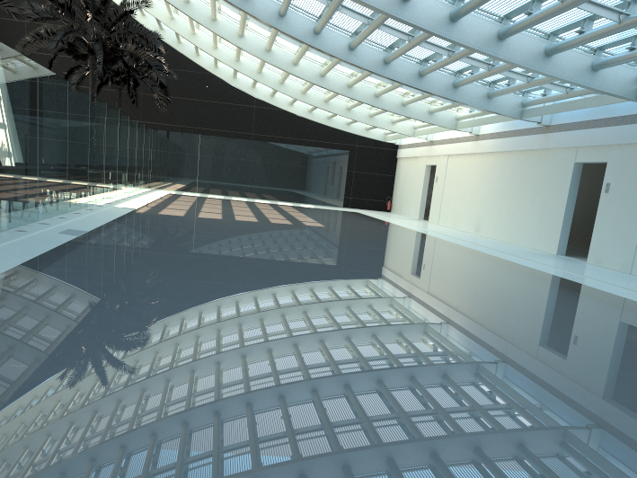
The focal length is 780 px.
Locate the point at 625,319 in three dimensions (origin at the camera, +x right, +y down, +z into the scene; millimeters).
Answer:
(3860, 1004, 9974)

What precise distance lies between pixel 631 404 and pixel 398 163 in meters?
35.6

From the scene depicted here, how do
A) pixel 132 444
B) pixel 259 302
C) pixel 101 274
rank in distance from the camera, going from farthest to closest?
1. pixel 101 274
2. pixel 259 302
3. pixel 132 444

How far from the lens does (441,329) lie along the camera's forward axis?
25.6 ft

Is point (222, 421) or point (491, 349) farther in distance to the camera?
point (491, 349)

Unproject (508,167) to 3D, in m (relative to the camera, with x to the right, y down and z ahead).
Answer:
(5.77, -2.07, 25.09)

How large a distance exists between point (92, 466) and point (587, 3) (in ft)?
38.3

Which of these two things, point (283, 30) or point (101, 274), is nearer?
point (101, 274)

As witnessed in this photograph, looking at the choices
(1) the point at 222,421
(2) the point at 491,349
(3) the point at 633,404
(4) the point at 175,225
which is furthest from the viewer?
(4) the point at 175,225

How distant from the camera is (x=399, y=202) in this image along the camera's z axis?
129ft

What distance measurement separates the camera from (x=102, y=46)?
27.2m

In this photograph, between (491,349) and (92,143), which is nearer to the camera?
(491,349)

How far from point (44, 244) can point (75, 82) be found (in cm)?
2522

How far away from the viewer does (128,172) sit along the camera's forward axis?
95.4ft

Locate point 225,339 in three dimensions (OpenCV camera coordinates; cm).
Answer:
(-75, 78, 623)

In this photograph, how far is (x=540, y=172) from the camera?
74.1 ft

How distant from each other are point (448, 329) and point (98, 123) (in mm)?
15874

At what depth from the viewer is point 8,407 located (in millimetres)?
3954

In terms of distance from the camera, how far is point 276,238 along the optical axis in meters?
17.1

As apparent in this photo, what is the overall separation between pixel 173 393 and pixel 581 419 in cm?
258

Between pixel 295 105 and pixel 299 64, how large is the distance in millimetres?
12201

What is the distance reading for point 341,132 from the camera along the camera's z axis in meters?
40.5

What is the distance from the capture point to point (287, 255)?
13.6m
